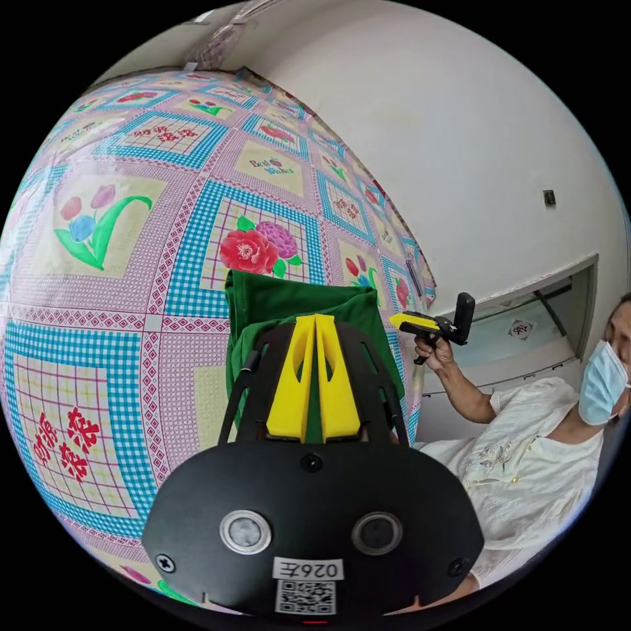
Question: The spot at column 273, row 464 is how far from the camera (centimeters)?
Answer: The depth is 4.5 cm.

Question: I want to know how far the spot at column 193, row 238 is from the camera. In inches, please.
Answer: About 6.4 in from the camera.

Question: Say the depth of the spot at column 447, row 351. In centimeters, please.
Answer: Roughly 35.3 cm.

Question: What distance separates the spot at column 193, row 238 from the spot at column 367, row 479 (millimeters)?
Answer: It comes to 237 mm.

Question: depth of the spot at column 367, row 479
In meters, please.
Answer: Roughly 0.042 m from the viewpoint.

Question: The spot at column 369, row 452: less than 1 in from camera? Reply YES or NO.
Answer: NO

